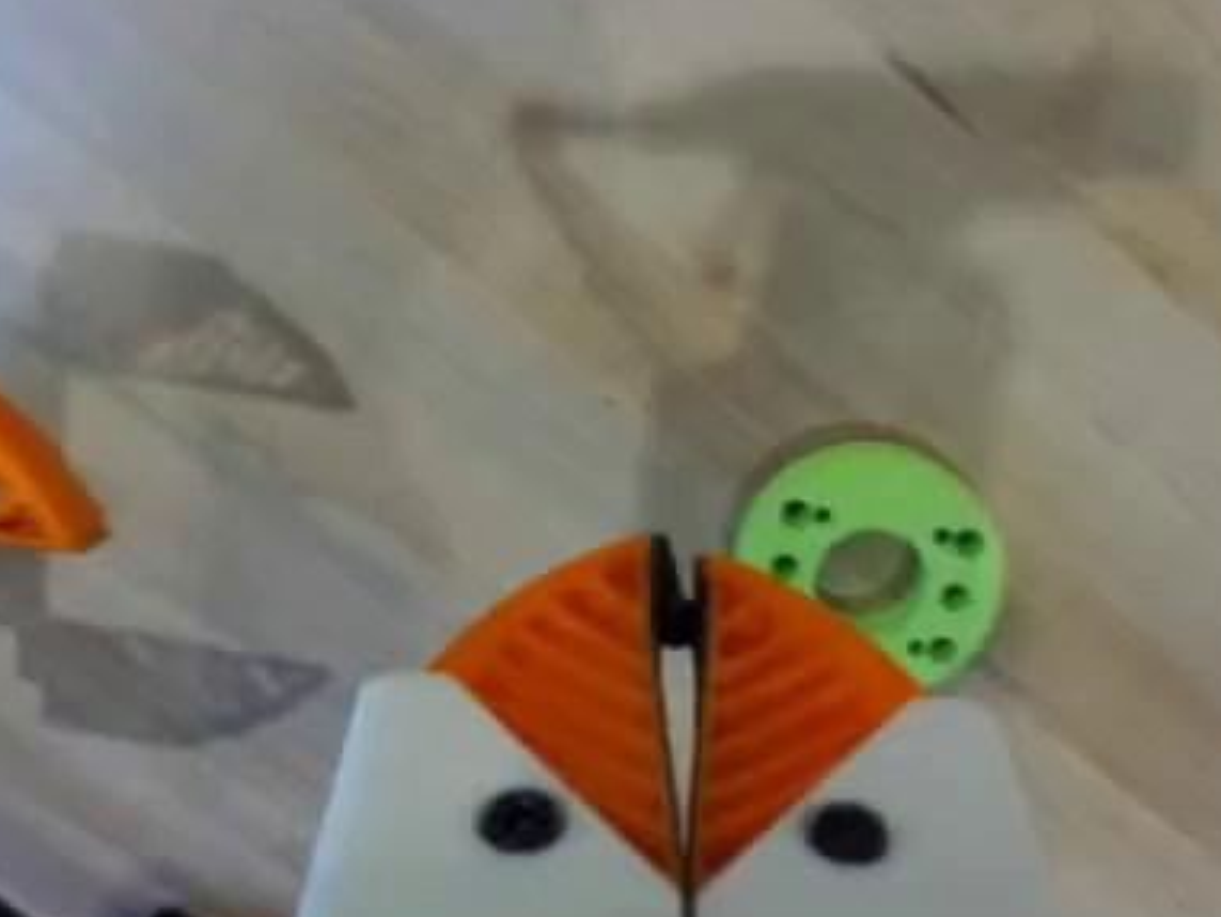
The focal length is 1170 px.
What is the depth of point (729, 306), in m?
0.383
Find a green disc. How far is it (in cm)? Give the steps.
Position in the image: (873, 559)
Edge pixels: (779, 469), (996, 616)
Size in pixels = sqrt((996 - 779)**2 + (616 - 469)**2) = 262 px
Real size ~ 9.1 cm
Distance from the camera = focal length * real size / size in pixels = 1170 * 9.1 / 262 = 40.6 cm
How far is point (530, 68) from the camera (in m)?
0.361
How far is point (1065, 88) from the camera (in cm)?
36.1
